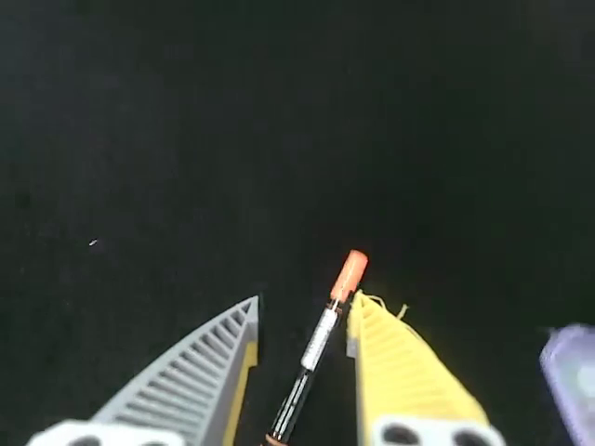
The distance from the camera to the point at [402, 190] is 0.23 meters.
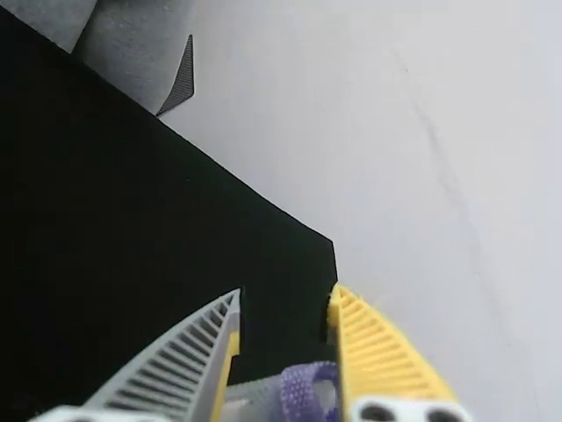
The distance from the camera to the point at [329, 72] is 0.75 meters.
